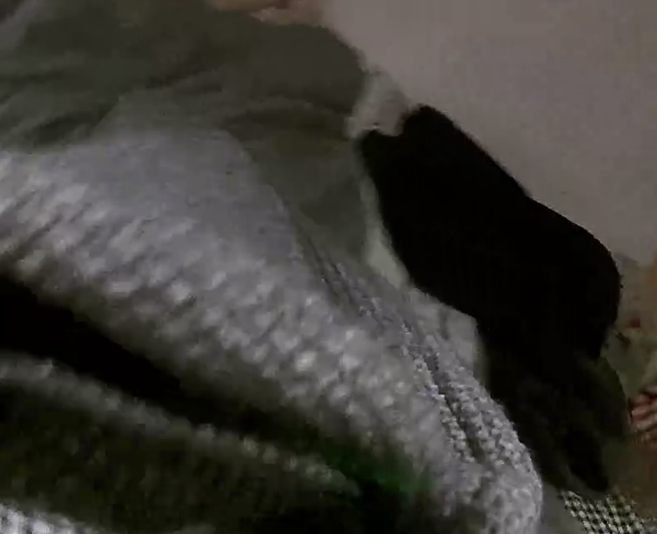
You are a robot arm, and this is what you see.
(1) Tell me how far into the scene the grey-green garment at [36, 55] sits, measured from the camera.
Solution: 0.387 m.
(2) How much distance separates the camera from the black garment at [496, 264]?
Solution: 0.496 m.
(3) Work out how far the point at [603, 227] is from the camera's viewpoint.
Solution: 1.197 m.
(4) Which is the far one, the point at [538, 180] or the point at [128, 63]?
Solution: The point at [538, 180].
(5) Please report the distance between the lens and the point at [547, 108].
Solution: 1.025 m.
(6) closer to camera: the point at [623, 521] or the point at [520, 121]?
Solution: The point at [623, 521].
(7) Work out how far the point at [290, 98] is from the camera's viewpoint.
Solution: 0.637 m.
